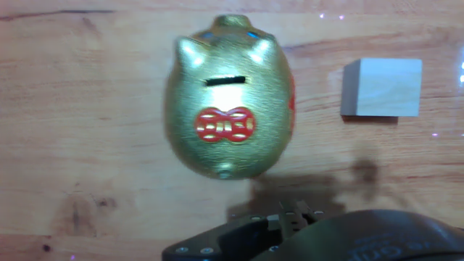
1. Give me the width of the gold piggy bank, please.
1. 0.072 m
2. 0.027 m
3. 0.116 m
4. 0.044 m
3
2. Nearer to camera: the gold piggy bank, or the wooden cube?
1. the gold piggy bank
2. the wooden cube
1
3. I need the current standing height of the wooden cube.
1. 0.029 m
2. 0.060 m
2
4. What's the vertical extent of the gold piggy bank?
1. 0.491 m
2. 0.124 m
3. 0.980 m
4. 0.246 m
2
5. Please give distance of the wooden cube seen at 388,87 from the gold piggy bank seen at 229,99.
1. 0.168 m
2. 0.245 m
1
